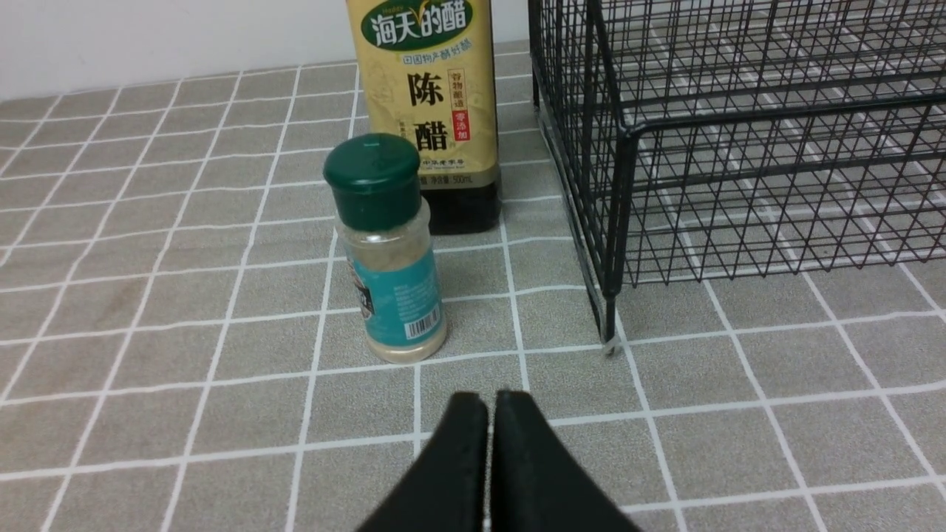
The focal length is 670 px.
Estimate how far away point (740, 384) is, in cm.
28.1
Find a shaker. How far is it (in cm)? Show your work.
Position in the image: (387, 247)
Opposite edges: (348, 259), (430, 237)
Apparent size = √((430 - 348)² + (259 - 237)²) = 85 px
Physical size ≈ 3.4 cm
Distance = focal length × physical size / apparent size = 670 × 3.4 / 85 = 26.8 cm
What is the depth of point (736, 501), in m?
0.242
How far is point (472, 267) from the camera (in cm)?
34.9
